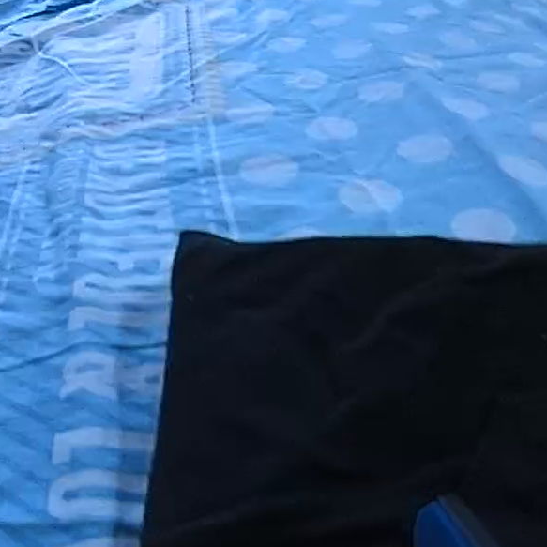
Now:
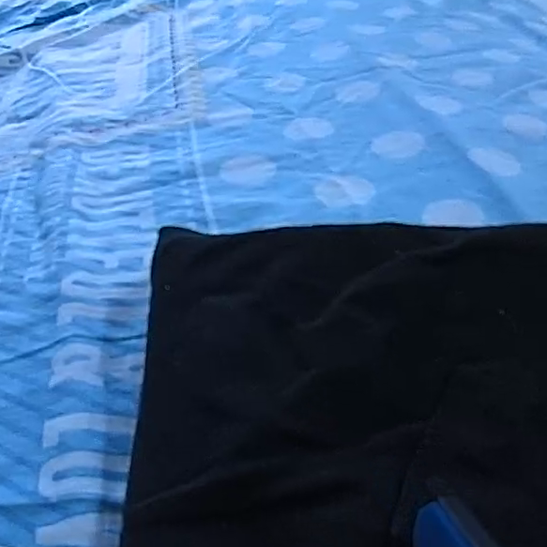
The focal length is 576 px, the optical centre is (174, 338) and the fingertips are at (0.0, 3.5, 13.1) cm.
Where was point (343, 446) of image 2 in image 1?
[384, 480]
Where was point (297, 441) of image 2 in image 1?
[337, 475]
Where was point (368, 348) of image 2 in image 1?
[408, 373]
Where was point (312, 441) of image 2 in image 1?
[351, 473]
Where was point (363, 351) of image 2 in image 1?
[403, 376]
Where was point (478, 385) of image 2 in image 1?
[521, 415]
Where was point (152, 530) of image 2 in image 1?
out of view
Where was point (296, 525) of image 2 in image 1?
out of view
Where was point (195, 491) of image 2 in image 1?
[226, 524]
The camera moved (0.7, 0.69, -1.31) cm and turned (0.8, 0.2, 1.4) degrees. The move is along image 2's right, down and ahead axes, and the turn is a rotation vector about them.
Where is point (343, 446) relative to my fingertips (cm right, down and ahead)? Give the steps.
Match in image 1: (384, 480)
Lens distortion: too large to triangulate
Depth ~ 14.3 cm
Right of the camera ~ 4.4 cm
Down from the camera ~ 2.8 cm
From the fingertips = (right, down, depth) - fingertips = (4.4, 2.8, 14.3) - (0.0, 3.5, 13.1) = (4.4, -0.7, 1.2) cm
Between the fingers? maybe
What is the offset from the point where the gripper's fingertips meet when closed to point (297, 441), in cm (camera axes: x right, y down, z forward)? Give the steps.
Match in image 1: (337, 475)
Lens distortion: too large to triangulate
Depth ~ 14.7 cm
Right of the camera = (x - centre x) * depth / focal length = (297 - 174) * 14.7 / 576 = 3.1 cm
Down from the camera = (y - centre y) * depth / focal length = (441 - 338) * 14.7 / 576 = 2.6 cm
From the fingertips = (right, down, depth) - fingertips = (3.1, 2.6, 14.7) - (0.0, 3.5, 13.1) = (3.1, -0.9, 1.6) cm
Between the fingers? no
